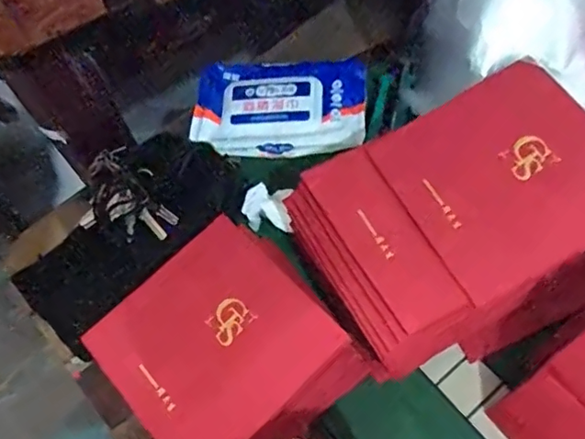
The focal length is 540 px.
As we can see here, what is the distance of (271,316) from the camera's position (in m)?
0.442

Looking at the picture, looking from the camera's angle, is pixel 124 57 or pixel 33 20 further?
pixel 124 57

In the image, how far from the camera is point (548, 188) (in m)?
0.367

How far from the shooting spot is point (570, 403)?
1.241 feet

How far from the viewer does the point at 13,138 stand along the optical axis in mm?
1002

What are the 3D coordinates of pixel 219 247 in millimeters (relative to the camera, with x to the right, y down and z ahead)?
(-58, 22, 426)

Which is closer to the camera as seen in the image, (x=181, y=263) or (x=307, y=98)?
(x=181, y=263)

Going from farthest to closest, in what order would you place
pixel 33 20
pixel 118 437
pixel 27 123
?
pixel 27 123, pixel 118 437, pixel 33 20

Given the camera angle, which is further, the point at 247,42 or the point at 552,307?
the point at 247,42

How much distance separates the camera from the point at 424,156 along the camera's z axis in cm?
38.8

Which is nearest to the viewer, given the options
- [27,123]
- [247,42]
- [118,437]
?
[118,437]

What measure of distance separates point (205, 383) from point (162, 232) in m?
0.128

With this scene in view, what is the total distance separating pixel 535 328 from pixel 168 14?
378mm

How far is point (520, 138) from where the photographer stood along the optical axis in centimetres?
37.3

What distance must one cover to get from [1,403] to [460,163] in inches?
35.97

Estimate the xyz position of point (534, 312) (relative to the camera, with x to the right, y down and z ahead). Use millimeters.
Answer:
(185, 71, 413)

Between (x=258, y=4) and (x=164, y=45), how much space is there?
0.091 m

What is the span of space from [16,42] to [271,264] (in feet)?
0.816

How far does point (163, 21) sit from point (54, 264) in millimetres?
223

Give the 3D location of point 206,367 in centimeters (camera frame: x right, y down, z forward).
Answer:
(-6.8, 11.7, 42.7)

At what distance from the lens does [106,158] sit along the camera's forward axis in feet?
1.546

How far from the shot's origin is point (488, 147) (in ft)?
1.244

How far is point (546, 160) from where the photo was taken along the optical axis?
36.7 centimetres
